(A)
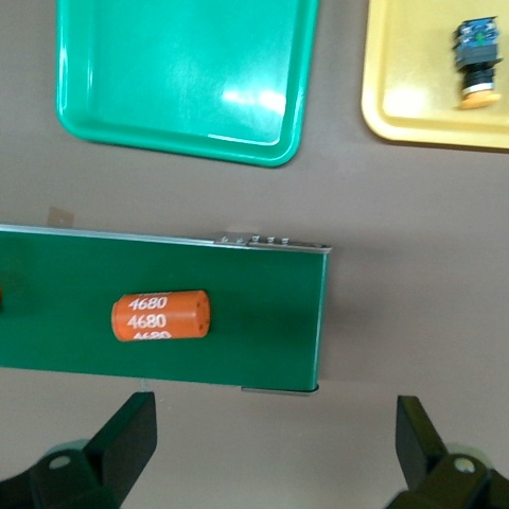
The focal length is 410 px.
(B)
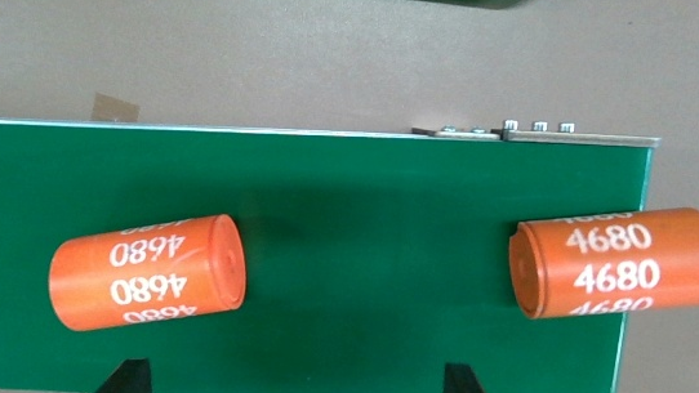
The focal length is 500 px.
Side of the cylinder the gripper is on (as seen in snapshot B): left
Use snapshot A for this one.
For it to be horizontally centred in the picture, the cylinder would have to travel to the right.
